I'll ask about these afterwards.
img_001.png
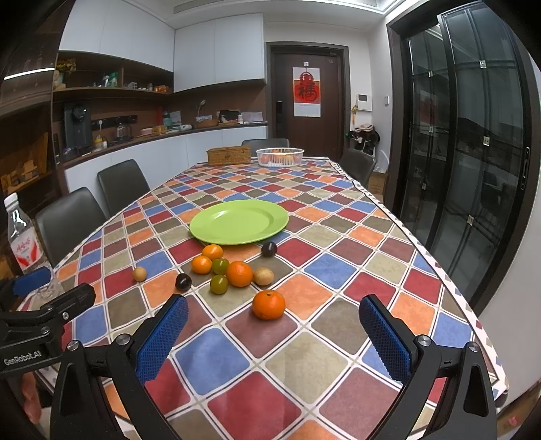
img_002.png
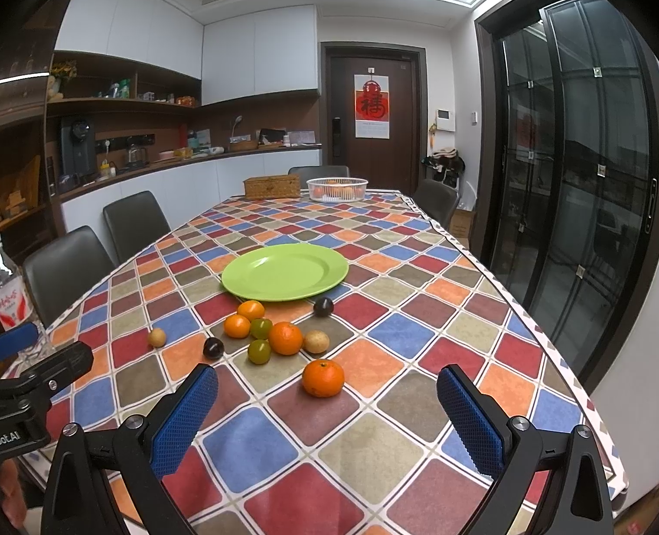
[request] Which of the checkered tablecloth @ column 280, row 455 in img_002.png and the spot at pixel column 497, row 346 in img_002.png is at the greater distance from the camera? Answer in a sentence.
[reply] Of the checkered tablecloth @ column 280, row 455 in img_002.png and the spot at pixel column 497, row 346 in img_002.png, the one farther from the camera is the spot at pixel column 497, row 346 in img_002.png.
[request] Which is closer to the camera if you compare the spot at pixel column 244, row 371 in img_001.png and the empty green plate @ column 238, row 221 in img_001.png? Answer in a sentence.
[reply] In the depth comparison of the spot at pixel column 244, row 371 in img_001.png and the empty green plate @ column 238, row 221 in img_001.png, the closer one is the spot at pixel column 244, row 371 in img_001.png.
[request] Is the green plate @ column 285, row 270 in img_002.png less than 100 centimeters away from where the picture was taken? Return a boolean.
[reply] true
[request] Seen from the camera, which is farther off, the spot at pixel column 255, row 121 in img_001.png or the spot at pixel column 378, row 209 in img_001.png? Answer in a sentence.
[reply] From the camera's viewpoint, the farther of the spot at pixel column 255, row 121 in img_001.png and the spot at pixel column 378, row 209 in img_001.png is the spot at pixel column 255, row 121 in img_001.png.
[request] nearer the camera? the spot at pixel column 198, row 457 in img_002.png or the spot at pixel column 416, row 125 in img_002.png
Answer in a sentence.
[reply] Comparing how far the spot at pixel column 198, row 457 in img_002.png and the spot at pixel column 416, row 125 in img_002.png are from the camera, the nearer is the spot at pixel column 198, row 457 in img_002.png.
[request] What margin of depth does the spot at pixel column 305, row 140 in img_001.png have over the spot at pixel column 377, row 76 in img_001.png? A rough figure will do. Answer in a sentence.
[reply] From the camera, the spot at pixel column 305, row 140 in img_001.png is more distant than the spot at pixel column 377, row 76 in img_001.png by 81 centimeters.
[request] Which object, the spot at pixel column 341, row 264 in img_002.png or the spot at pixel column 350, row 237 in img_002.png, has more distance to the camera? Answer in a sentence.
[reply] Of the spot at pixel column 341, row 264 in img_002.png and the spot at pixel column 350, row 237 in img_002.png, the more remote from the camera is the spot at pixel column 350, row 237 in img_002.png.
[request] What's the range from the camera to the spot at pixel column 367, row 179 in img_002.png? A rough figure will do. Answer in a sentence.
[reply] From where the picture was taken, the spot at pixel column 367, row 179 in img_002.png is about 255 centimeters away.
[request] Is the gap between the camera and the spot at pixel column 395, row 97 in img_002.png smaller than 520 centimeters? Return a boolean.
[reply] true
